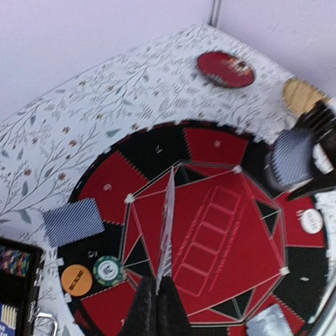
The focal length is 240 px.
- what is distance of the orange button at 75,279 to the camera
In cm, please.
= 31.1
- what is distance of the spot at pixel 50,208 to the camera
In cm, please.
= 36.8
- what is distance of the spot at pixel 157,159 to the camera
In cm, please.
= 43.0
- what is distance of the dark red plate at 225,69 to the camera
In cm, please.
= 58.2
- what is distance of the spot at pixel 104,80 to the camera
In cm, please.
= 53.2
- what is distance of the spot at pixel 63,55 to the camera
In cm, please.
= 46.8
